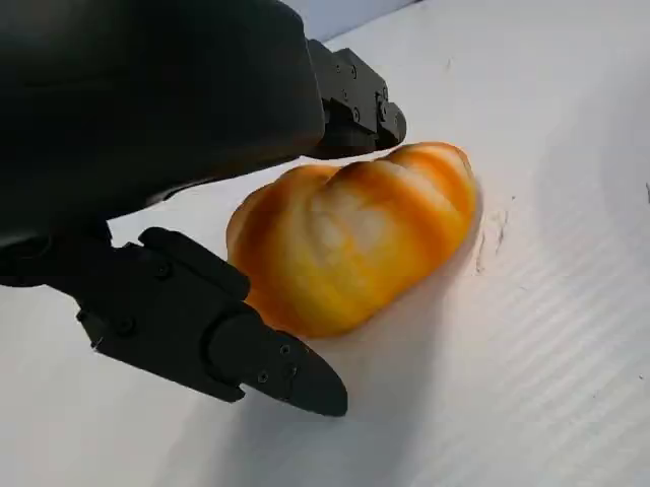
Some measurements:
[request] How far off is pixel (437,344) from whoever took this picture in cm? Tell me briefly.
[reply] About 13.0 cm from the camera.
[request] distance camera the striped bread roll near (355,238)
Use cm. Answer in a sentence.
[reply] It's about 13.7 cm away.
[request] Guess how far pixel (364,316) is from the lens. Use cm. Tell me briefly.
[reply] 14.5 cm.
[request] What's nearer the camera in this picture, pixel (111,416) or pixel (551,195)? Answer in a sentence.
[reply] Pretty sure it's pixel (551,195).
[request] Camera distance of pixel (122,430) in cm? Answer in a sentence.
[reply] I'd say 17.6 cm.
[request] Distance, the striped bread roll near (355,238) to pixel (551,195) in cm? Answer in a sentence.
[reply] It's about 7.5 cm.
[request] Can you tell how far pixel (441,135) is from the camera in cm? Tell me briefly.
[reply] Depth: 21.1 cm.
